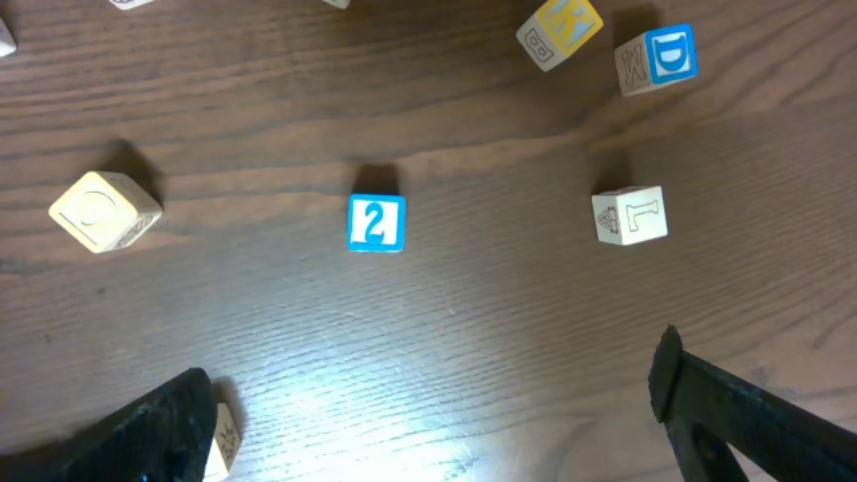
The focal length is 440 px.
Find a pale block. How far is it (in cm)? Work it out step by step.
Position in the image: (106, 210)
Edges: (76, 240), (134, 182)
Apparent span = √((134 - 76)² + (240 - 182)²) = 82 px
True span ≈ 3.9 cm
Distance from the camera = focal length · true span / apparent span = 440 · 3.9 / 82 = 20.9 cm
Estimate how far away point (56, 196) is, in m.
0.233
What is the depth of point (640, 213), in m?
0.253
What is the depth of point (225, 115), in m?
0.242
